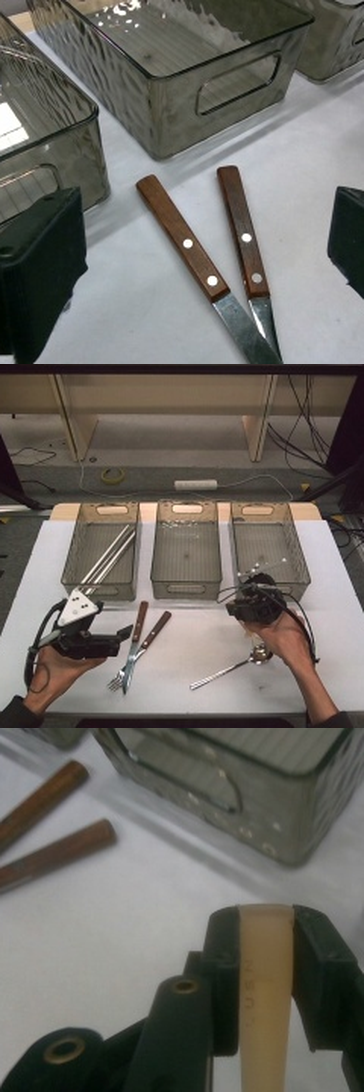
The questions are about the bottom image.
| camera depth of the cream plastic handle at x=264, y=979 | 0.09 metres |
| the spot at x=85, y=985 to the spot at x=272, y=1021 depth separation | 0.11 metres |
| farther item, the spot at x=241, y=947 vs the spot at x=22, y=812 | The spot at x=22, y=812 |
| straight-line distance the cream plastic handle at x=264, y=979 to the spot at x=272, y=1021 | 0.01 metres |
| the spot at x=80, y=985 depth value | 0.19 metres |
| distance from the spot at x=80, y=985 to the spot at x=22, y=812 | 0.12 metres |
